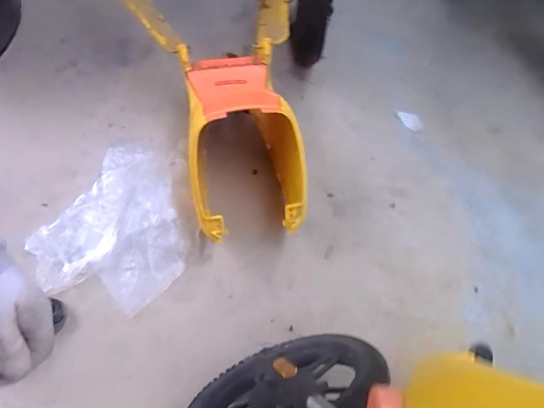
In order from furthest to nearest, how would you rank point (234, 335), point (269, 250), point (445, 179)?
point (445, 179), point (269, 250), point (234, 335)

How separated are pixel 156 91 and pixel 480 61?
1.072 metres

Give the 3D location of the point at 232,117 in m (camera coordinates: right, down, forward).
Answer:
(-0.114, -0.249, 1.150)

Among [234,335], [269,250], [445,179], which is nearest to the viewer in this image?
[234,335]

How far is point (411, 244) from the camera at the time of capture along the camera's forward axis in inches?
42.48

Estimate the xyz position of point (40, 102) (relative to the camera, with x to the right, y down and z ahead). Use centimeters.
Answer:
(-75.2, -33.0, 128.5)

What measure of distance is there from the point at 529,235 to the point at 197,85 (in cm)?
100.5

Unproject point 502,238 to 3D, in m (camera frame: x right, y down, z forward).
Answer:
(0.631, 0.095, 1.104)

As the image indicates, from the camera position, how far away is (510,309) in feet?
3.357

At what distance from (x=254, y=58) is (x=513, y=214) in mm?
852

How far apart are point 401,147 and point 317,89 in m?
0.329

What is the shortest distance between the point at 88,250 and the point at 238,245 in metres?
0.376

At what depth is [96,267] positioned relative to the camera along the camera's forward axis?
0.991 meters

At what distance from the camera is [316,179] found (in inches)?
44.65

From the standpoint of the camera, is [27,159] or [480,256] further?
[27,159]

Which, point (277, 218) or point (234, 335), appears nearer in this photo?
point (234, 335)

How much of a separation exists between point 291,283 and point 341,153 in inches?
16.87

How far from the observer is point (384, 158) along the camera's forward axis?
1188 mm

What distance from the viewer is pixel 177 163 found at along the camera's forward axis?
110.7cm

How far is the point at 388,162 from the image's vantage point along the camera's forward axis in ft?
3.873

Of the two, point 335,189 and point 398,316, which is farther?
point 335,189

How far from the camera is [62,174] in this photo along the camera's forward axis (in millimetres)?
1128

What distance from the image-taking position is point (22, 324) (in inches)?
12.82
